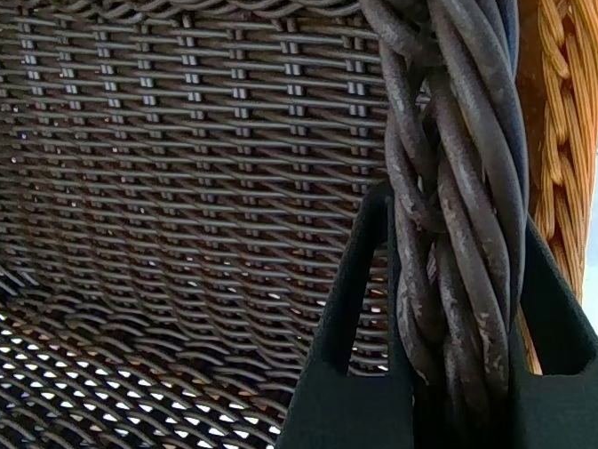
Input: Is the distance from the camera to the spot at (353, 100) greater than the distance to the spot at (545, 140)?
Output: Yes.
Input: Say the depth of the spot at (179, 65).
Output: It's roughly 235 millimeters from the lens.
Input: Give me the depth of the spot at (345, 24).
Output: 198 millimeters.
